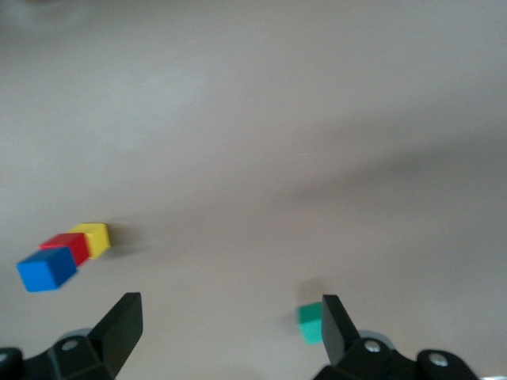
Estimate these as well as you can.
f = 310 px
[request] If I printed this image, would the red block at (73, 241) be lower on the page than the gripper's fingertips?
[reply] No.
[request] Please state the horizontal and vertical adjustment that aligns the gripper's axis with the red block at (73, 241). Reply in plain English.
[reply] The sideways and vertical offset from the gripper's axis to the red block at (73, 241) is 27.8 cm to the left and 5.7 cm down.
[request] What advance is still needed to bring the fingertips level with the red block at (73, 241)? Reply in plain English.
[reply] To be level with the red block at (73, 241), the gripper must still advance 32.2 cm.
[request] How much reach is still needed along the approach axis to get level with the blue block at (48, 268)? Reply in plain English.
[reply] The fingertips would draw level with the blue block at (48, 268) after a forward move of 25.8 cm.
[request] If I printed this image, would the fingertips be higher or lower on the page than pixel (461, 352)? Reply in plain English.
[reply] The fingertips are higher in the image.
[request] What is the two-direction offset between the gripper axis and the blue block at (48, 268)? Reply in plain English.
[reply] Aligning the claw with the blue block at (48, 268) in the end effector's frame takes 27.7 cm to the left and 7.9 cm down.
